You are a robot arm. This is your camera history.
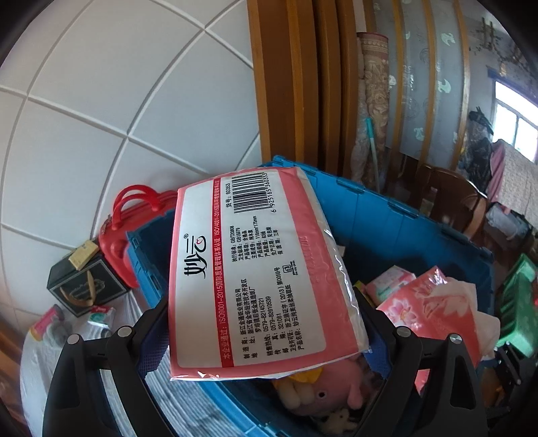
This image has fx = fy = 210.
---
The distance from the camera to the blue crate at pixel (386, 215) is 34.9 centimetres.
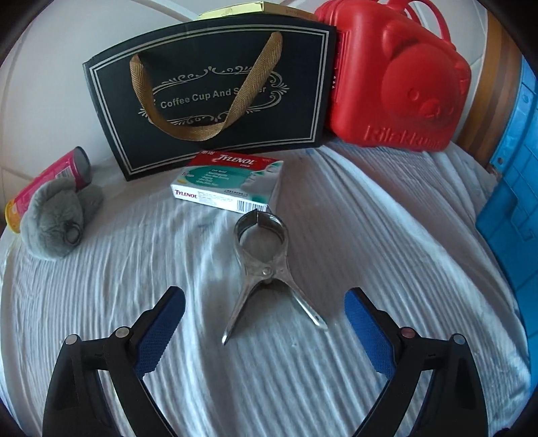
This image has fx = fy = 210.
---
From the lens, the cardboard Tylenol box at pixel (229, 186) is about 19.6 centimetres away.
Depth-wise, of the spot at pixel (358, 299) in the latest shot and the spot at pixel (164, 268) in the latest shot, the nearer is the spot at pixel (358, 299) in the latest shot.
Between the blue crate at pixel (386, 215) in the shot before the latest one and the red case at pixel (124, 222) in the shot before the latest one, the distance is 63.2 centimetres.
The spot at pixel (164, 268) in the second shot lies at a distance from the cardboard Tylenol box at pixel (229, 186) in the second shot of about 9.7 centimetres.
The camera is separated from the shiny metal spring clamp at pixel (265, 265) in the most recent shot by 14.7 centimetres.
